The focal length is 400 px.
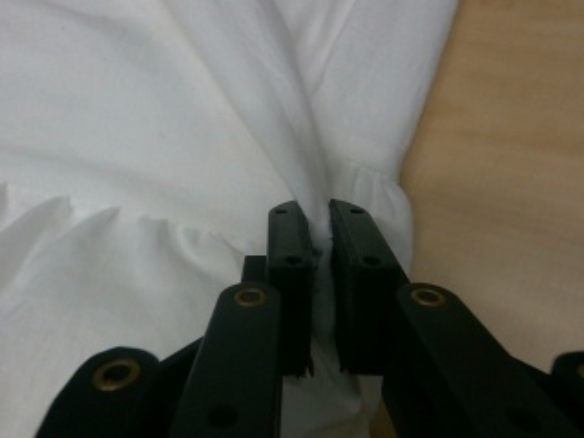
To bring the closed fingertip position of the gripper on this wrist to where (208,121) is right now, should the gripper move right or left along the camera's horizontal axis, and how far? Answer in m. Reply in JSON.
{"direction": "left", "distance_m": 0.035}

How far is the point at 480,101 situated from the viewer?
13.5cm

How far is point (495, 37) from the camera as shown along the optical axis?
14.7cm

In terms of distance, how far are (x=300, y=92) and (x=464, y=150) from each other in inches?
2.28

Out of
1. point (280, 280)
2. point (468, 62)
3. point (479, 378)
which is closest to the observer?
point (479, 378)

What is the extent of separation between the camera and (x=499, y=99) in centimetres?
13.4

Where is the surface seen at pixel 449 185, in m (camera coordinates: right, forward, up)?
(0.048, 0.123, 0.010)

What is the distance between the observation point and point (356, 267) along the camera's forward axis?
7.4cm

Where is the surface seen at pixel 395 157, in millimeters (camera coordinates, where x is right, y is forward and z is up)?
(30, 116, 18)

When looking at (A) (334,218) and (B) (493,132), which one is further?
(B) (493,132)

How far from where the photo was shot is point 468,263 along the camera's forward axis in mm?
111

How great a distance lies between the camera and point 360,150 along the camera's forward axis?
0.120m

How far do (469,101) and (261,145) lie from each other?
7.1 cm

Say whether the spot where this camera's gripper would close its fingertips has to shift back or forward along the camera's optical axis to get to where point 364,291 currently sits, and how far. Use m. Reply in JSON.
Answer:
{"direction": "back", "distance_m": 0.038}

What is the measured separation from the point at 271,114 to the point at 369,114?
0.108ft

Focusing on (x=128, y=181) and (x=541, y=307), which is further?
(x=128, y=181)

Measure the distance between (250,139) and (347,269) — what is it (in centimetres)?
7.6

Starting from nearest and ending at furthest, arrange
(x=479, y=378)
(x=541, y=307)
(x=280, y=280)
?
(x=479, y=378) < (x=280, y=280) < (x=541, y=307)

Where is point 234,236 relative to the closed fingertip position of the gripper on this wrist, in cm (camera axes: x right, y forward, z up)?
(-2.2, 1.1, 0.1)

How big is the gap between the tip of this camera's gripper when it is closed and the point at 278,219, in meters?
0.021

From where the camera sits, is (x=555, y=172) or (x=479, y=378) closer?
(x=479, y=378)

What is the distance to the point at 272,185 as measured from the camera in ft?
0.415

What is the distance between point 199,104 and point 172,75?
22mm

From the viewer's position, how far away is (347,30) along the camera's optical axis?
6.13 inches

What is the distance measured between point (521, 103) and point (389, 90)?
4.3 cm

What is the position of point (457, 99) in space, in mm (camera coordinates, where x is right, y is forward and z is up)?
(56, 137, 41)

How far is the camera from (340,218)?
0.303 feet
